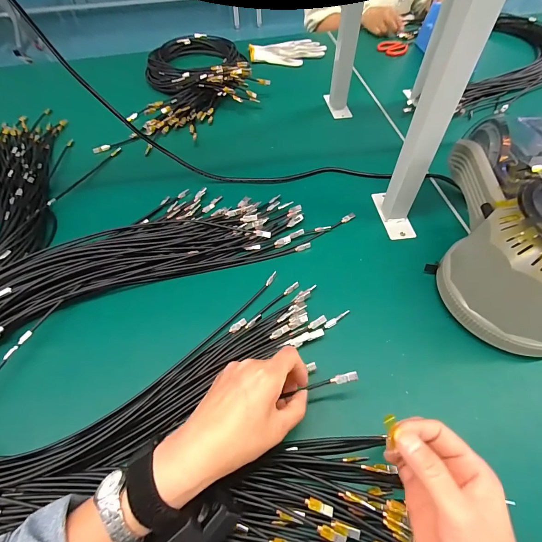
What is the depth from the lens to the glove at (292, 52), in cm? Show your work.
Opposite edges: (249, 57), (326, 50)
Real span across the view ≈ 20.3 cm
Span in the image = √((326 − 249)² + (57 − 50)²) = 77 px
Focal length ≈ 310 px
Depth = focal length × real span / span in the image = 310 × 20.3 / 77 = 81.7 cm
